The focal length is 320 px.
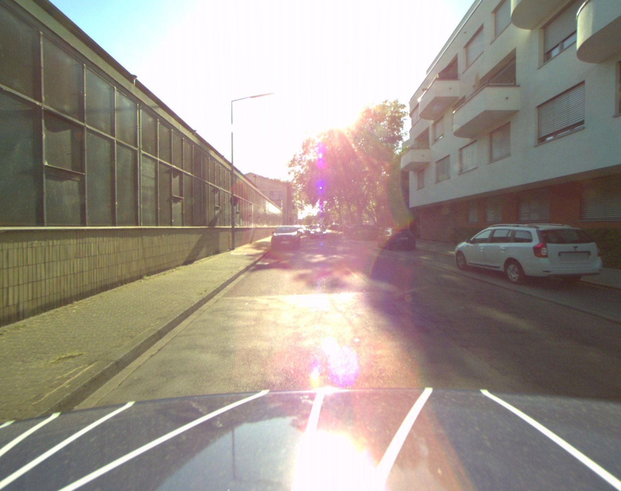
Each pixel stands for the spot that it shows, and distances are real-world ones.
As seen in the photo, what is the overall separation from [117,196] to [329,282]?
17.8 ft

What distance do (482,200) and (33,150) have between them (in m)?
20.5

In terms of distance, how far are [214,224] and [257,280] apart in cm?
644

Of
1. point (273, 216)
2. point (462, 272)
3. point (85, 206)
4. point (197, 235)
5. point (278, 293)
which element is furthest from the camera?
point (273, 216)

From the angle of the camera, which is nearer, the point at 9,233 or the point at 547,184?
the point at 9,233

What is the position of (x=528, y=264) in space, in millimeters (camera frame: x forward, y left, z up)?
(7478, -5267, -454)

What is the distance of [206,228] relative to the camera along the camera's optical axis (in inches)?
537

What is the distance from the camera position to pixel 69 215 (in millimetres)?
5892

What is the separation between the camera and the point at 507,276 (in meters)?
8.85

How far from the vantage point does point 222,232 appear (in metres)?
15.9

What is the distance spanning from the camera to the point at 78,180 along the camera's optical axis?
5.93 metres

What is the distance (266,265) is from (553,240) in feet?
33.2

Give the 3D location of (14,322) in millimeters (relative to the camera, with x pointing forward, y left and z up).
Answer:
(4648, 4117, -1062)

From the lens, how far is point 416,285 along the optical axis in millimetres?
7831

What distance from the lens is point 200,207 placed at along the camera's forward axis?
42.4ft

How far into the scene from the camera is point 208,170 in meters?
14.0

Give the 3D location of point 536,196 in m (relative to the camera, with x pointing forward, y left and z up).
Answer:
(14.28, -10.56, 2.27)

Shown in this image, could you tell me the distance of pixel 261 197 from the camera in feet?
103

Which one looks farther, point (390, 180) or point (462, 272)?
point (390, 180)

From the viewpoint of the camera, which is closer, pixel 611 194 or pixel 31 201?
pixel 31 201

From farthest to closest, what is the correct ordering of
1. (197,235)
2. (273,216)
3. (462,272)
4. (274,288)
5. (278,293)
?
(273,216) → (197,235) → (462,272) → (274,288) → (278,293)

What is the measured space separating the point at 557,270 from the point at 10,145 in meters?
10.4

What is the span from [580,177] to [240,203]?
17.6m
